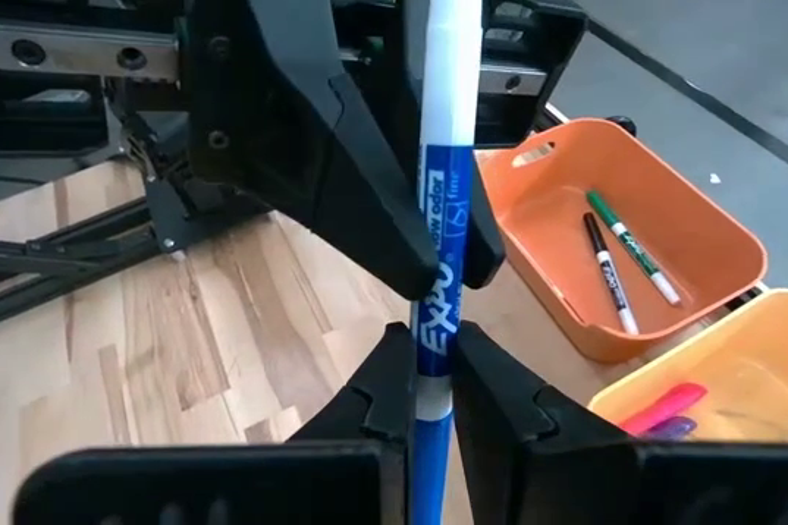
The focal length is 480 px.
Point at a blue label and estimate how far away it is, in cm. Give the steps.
Position in the image: (448, 159)
Edges: (427, 374), (448, 147)
Size in pixels = √((448 − 427)² + (374 − 147)²) = 228 px
Physical size ≈ 4.4 cm
Depth = focal length × physical size ÷ size in pixels = 480 × 4.4 ÷ 228 = 9.3 cm
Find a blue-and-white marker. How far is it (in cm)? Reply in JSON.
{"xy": [429, 324], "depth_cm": 9.4}
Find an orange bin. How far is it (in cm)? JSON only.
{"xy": [581, 157], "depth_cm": 46.1}
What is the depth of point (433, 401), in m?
0.10
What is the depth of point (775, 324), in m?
0.34
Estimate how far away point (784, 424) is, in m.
0.34
